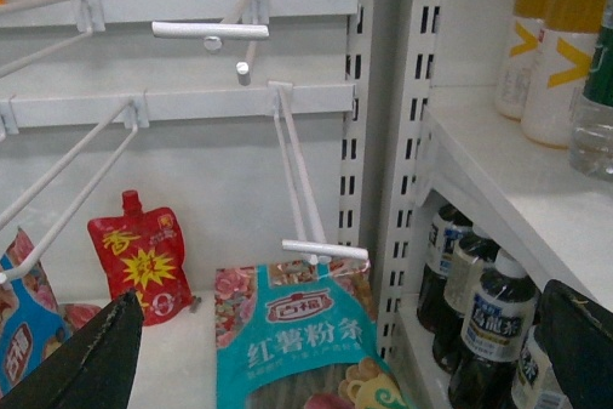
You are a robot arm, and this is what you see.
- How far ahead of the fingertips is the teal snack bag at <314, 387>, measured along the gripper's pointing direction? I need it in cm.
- About 23.2 cm.
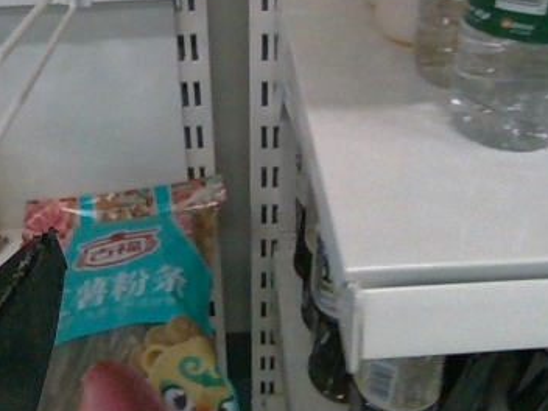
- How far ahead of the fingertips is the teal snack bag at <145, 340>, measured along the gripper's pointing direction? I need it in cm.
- About 24.1 cm.
